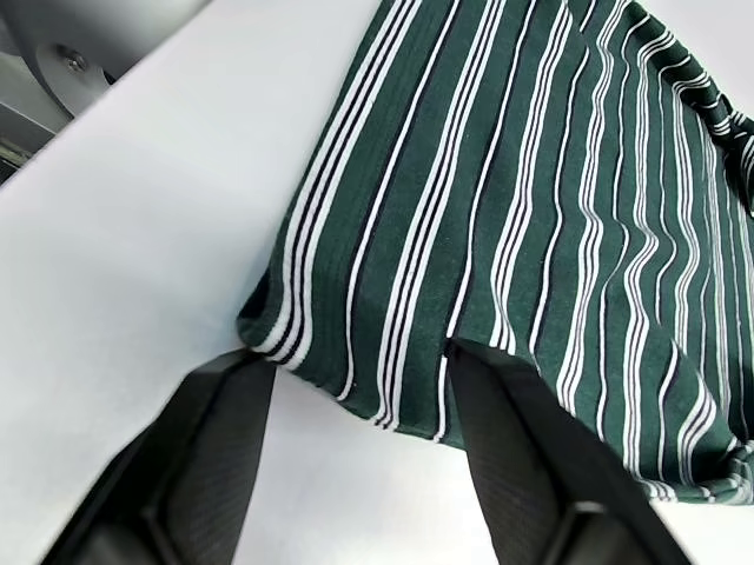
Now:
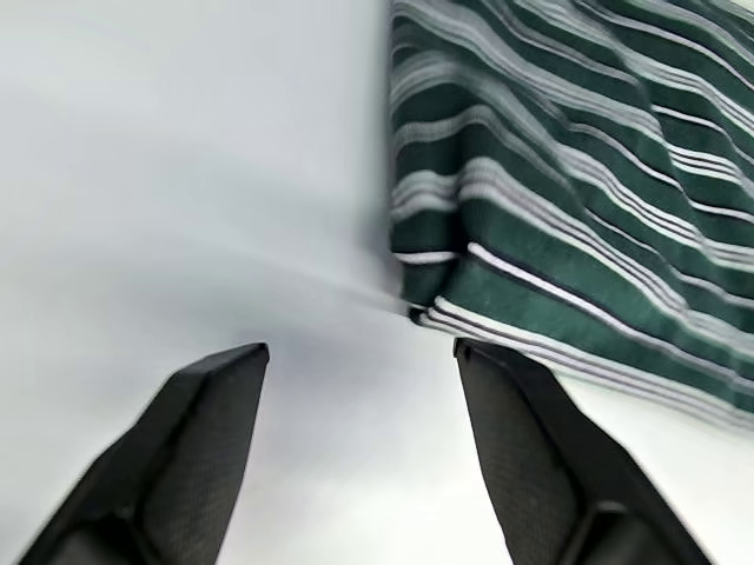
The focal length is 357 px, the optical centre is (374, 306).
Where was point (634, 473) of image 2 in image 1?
on the gripper
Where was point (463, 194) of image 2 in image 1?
moved
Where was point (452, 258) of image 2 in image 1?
moved
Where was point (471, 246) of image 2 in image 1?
moved
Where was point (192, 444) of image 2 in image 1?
on the gripper
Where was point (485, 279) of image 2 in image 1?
moved
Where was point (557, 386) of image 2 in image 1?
on the gripper
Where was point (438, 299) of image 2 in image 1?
moved
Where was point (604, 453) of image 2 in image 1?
on the gripper
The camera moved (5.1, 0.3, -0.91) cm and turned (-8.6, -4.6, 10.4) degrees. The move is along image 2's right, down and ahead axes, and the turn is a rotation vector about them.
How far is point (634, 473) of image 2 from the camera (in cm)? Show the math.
In image 1: it moves with the camera, so can't triangulate
Depth by eye ≈ 5.6 cm
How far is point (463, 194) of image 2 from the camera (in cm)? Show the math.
In image 1: it moved, so can't triangulate
Depth by eye ≈ 12.4 cm
